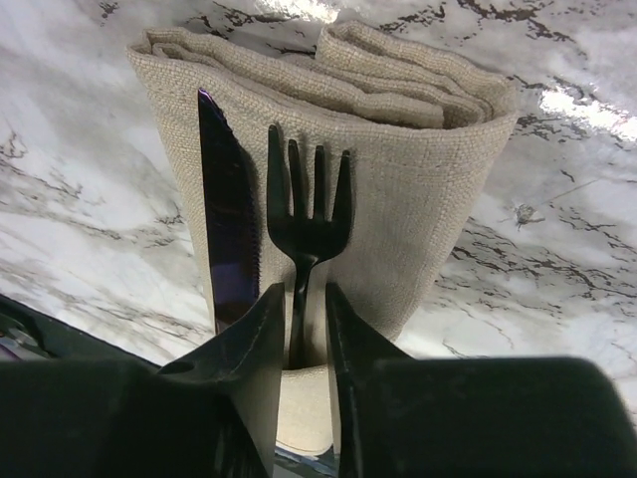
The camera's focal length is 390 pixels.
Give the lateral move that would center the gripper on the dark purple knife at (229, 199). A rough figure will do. Around 2 cm left.
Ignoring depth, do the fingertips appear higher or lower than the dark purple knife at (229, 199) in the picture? The fingertips are lower in the picture.
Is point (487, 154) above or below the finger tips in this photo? Point (487, 154) appears above the finger tips in the photo.
